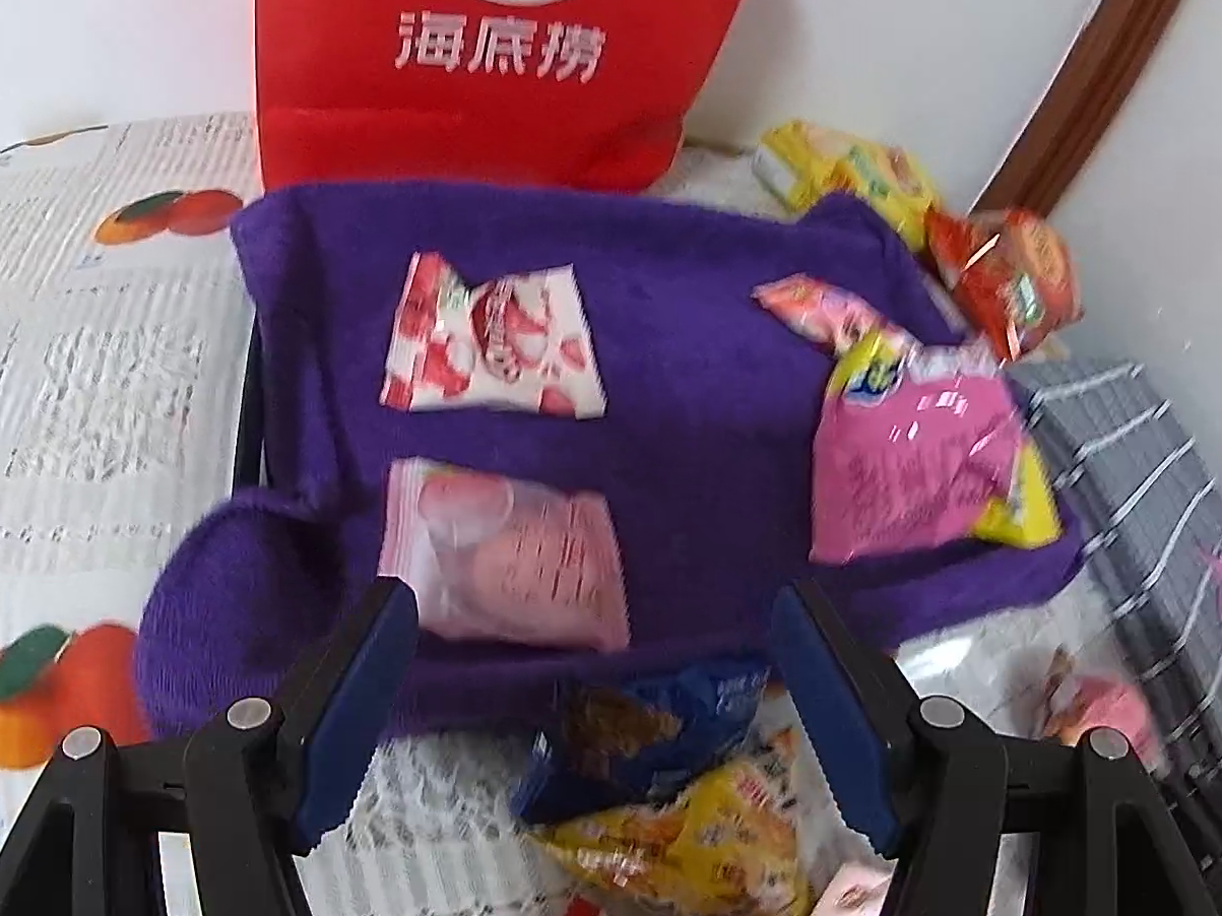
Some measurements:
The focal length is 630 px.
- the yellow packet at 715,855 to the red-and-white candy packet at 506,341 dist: 0.181 meters
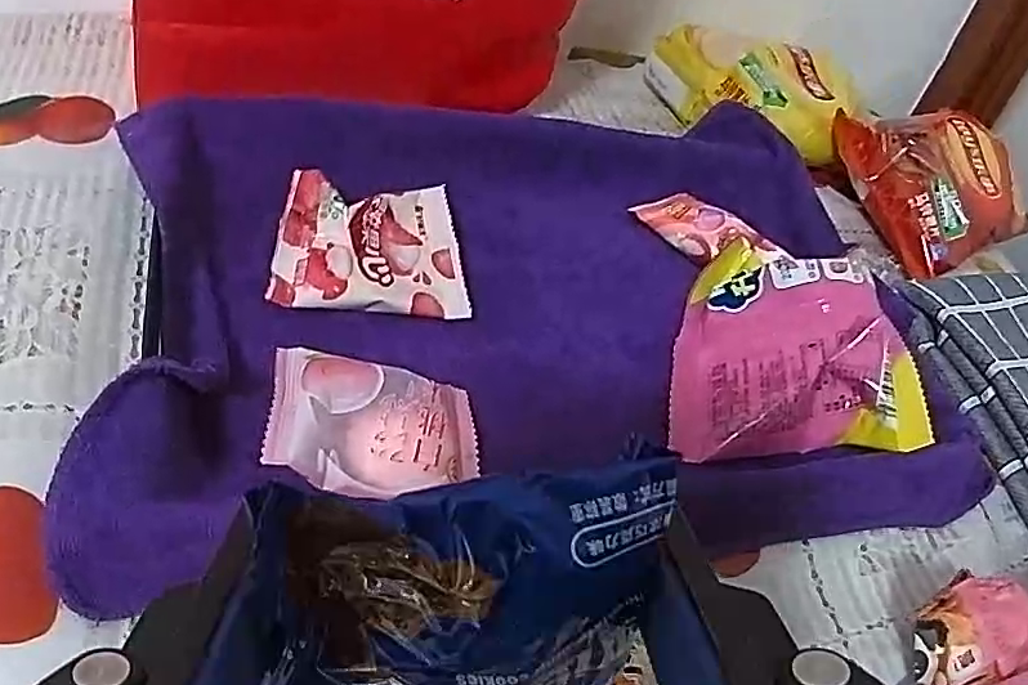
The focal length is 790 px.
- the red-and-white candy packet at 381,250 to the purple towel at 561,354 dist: 0.084 meters
